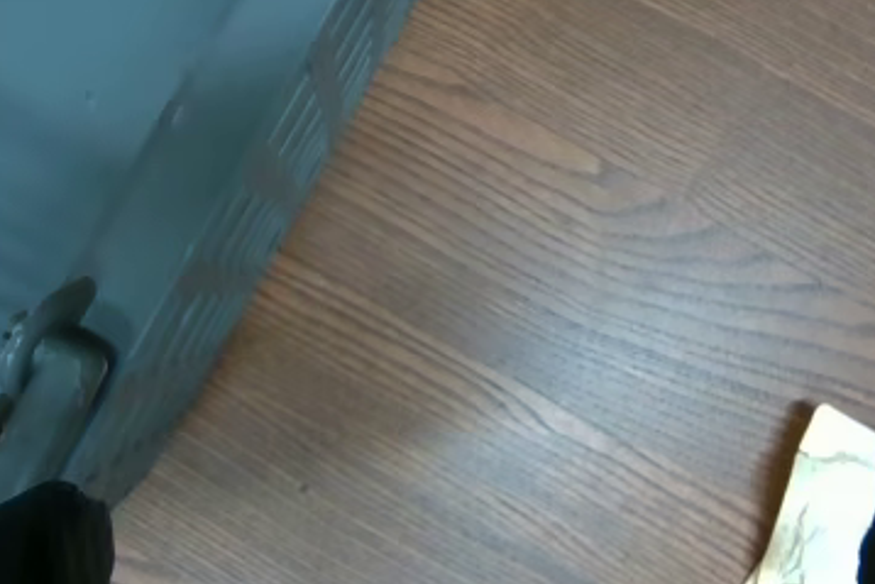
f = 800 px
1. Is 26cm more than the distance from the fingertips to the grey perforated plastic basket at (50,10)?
no
